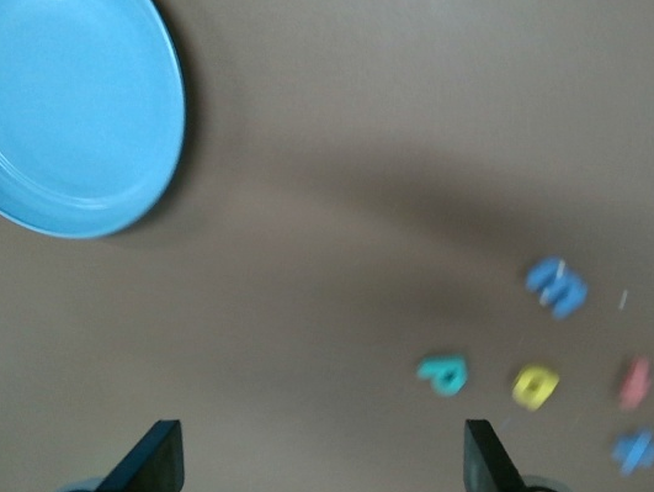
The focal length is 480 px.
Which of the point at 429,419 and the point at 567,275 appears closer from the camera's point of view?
the point at 567,275

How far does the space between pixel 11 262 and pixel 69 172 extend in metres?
0.106

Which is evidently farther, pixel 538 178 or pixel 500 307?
pixel 500 307

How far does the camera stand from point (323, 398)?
15.01 inches

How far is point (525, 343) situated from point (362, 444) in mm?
157

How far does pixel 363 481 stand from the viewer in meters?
0.401

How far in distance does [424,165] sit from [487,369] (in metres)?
0.157

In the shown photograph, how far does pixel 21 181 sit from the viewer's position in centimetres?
35.7

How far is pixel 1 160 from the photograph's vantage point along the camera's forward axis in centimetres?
35.6

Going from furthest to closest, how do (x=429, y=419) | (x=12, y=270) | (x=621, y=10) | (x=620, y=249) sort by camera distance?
1. (x=12, y=270)
2. (x=429, y=419)
3. (x=620, y=249)
4. (x=621, y=10)

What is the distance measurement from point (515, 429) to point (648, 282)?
146 mm

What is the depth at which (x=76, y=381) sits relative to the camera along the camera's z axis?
426mm

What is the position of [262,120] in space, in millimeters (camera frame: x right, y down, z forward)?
(-42, -82, 317)

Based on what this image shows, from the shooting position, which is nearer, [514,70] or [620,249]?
[514,70]

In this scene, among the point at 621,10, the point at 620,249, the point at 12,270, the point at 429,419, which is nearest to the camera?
the point at 621,10

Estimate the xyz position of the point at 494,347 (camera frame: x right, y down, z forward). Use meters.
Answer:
(0.121, 0.073, 0.337)

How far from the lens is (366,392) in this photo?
37.1cm

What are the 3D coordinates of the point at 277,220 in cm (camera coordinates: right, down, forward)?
(-3.4, -1.8, 33.8)

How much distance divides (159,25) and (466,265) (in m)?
0.243

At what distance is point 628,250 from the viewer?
29.6 cm

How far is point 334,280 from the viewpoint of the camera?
34.5 cm

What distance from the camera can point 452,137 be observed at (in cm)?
29.6

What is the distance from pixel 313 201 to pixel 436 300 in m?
0.111
